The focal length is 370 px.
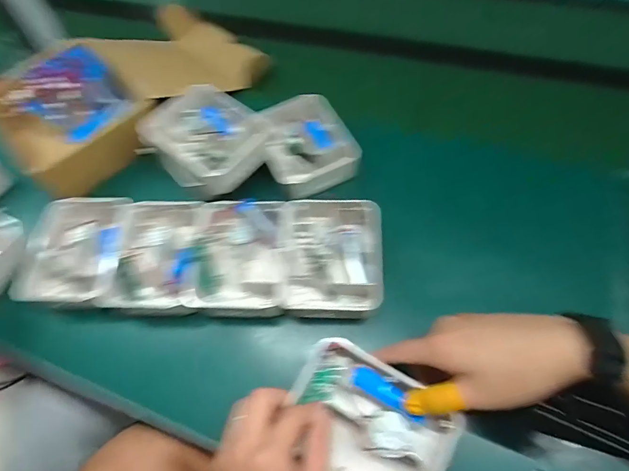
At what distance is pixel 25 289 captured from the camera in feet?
1.29

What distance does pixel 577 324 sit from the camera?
0.27 m

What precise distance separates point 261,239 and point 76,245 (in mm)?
217

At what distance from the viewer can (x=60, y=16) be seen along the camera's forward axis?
54.2 centimetres

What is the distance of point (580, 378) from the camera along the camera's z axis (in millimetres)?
255

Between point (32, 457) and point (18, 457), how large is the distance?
0.059ft

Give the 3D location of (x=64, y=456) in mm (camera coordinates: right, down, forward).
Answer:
(-351, 311, 495)

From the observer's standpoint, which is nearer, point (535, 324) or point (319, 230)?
point (535, 324)

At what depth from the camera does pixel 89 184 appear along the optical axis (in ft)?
1.53

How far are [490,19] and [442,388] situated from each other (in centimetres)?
61.5

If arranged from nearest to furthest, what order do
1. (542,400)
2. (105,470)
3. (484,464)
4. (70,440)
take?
(542,400)
(484,464)
(105,470)
(70,440)

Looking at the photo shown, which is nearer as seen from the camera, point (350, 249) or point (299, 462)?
point (299, 462)

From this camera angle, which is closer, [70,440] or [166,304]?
[166,304]

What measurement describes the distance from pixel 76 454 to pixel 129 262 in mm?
328

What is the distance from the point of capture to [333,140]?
466 mm

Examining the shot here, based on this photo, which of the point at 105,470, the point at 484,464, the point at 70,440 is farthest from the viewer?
the point at 70,440

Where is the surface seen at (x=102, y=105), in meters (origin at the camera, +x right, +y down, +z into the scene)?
(-0.319, -0.196, 0.532)

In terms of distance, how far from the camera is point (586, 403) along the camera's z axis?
0.26 metres

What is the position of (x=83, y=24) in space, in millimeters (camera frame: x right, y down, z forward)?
(-371, -337, 565)

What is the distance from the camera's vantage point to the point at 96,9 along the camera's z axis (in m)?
0.57

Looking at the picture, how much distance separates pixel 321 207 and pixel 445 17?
20.00 inches

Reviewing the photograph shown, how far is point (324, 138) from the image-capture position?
18.51 inches

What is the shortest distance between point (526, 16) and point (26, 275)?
0.78 meters
